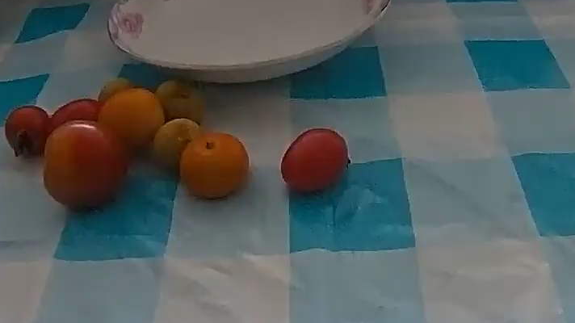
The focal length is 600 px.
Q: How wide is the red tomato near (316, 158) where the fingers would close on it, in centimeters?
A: That'd be about 3.1 centimeters.
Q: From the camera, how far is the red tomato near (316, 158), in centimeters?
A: About 27.3 centimeters.
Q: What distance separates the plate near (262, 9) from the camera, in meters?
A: I'd say 0.398 meters.
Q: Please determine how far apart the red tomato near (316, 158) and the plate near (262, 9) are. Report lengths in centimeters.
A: 17.9 centimeters or so.
